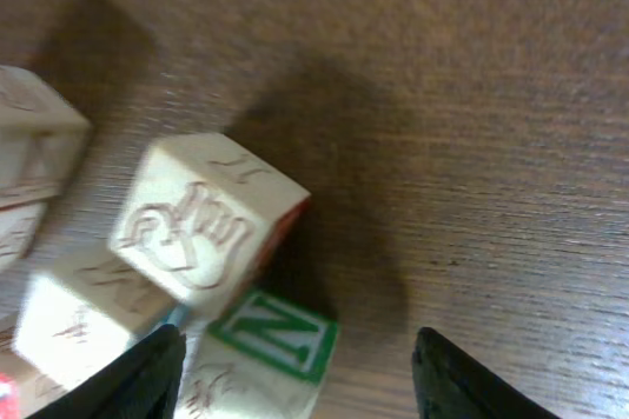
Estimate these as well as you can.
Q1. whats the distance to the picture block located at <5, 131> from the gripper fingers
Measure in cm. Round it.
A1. That's about 9 centimetres.

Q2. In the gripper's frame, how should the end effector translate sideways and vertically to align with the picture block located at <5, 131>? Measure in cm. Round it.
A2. It's 7 centimetres to the left and 5 centimetres up in the gripper's frame.

